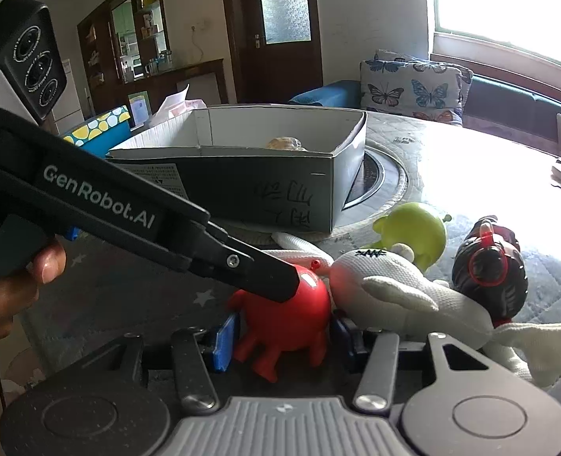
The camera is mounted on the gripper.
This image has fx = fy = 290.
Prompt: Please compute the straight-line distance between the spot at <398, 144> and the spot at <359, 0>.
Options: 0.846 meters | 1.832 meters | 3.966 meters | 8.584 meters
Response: 1.832 meters

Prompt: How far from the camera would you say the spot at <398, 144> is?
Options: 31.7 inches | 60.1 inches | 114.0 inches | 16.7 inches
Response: 16.7 inches

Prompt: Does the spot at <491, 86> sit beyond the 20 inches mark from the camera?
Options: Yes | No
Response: Yes

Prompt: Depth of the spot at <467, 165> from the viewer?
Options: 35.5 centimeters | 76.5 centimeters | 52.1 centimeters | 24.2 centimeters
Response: 35.5 centimeters

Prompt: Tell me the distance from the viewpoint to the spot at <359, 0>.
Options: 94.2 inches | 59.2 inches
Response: 59.2 inches

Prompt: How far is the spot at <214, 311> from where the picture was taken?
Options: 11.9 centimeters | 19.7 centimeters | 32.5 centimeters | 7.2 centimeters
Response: 19.7 centimeters

